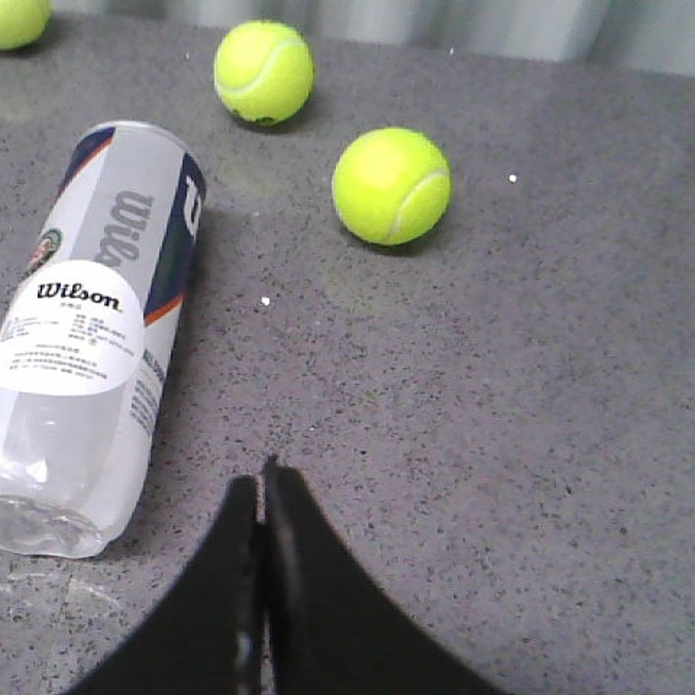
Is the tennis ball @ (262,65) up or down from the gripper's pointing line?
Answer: up
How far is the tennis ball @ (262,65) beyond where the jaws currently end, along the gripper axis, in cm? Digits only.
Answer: 39.1
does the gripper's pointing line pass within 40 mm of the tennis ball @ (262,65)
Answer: no
